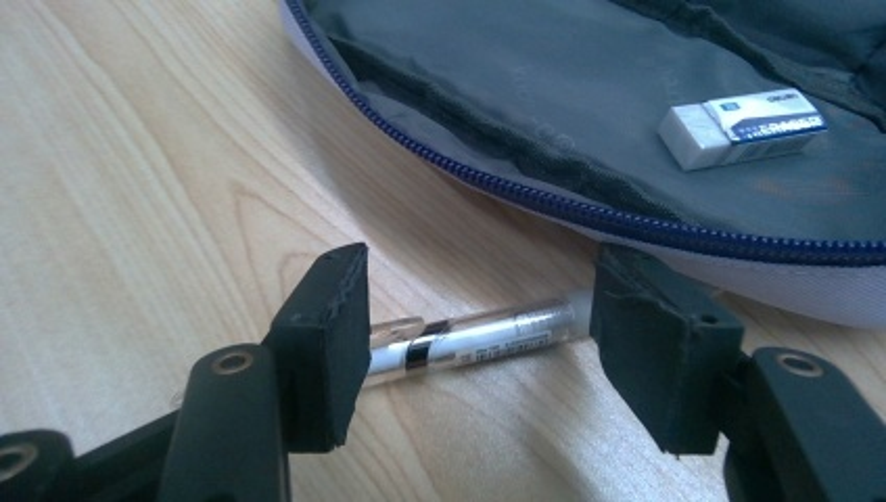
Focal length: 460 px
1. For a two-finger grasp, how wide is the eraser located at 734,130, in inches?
I'd put it at 0.8 inches.
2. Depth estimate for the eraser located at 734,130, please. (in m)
Close to 0.129 metres.
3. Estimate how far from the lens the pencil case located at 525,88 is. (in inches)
Approximately 5.7 inches.
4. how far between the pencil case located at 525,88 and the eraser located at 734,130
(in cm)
approx 6.2 centimetres
